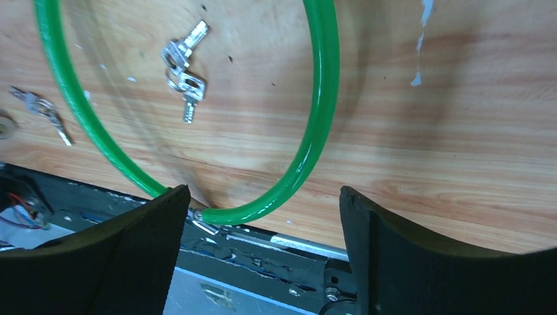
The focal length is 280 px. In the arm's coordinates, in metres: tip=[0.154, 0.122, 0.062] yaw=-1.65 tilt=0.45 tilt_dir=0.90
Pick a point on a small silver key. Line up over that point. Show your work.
Small silver key: pixel (39, 106)
Where the gripper would land: (295, 144)
Error right in the picture ≈ -0.253 m
Error up in the picture ≈ -0.013 m (measured in the arm's xy plane; from this camera angle, the point appears above the landing spot)
Picture right, in the arm's axes = (cos(yaw), sin(yaw)) = (cos(-1.65), sin(-1.65)) = (-0.079, -0.997)
Picture up, in the arm's axes = (-sin(yaw), cos(yaw)) = (0.997, -0.079)
Move = error right × picture right + error up × picture up = -0.253 × (-0.079, -0.997) + (-0.013) × (0.997, -0.079) = (0.007, 0.253) m
Goal = tip + move = (0.154, 0.122) + (0.007, 0.253) = (0.161, 0.375) m
Distance to move = √(0.007² + 0.253²) = 0.253 m
Lined up already (within 0.02 m)? 0.253 ≥ 0.02, so no
